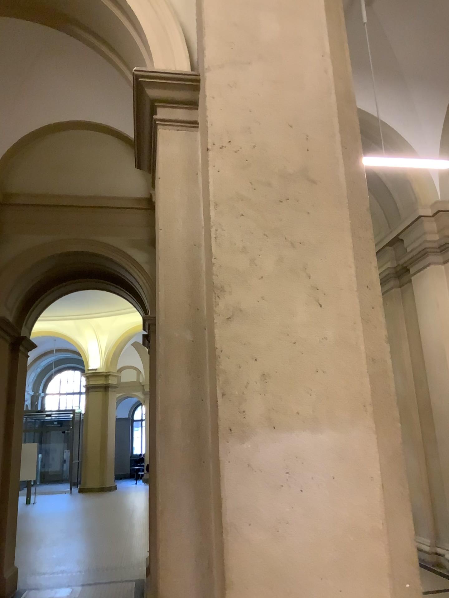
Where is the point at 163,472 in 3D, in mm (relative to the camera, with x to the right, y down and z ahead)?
(-206, 619, 1719)

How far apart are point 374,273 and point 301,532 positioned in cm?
106

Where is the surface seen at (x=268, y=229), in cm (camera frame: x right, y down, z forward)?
(17, -23, 183)

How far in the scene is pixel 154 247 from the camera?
76.5 inches

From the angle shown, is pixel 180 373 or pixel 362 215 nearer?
pixel 180 373

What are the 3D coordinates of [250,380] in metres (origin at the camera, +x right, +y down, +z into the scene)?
(0.09, 0.29, 1.65)

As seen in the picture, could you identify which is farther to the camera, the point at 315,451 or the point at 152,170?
the point at 152,170

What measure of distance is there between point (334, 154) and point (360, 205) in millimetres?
239

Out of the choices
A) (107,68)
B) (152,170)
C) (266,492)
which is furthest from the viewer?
(107,68)

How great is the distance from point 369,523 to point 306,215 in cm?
107

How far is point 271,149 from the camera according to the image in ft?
6.31

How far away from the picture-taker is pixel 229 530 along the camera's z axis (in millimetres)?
1506

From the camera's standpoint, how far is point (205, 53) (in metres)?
2.08

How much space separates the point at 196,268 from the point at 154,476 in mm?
779

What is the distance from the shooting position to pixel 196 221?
2014mm

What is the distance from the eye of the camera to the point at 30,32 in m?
2.80

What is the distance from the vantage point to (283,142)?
1.94 m

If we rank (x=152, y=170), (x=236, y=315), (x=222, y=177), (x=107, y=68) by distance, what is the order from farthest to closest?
1. (x=107, y=68)
2. (x=152, y=170)
3. (x=222, y=177)
4. (x=236, y=315)

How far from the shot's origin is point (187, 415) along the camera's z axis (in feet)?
5.83

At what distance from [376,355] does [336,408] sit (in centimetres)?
37

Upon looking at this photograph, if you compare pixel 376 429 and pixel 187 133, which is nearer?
pixel 376 429

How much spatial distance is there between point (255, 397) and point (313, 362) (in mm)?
238

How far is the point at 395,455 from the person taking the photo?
1736 mm
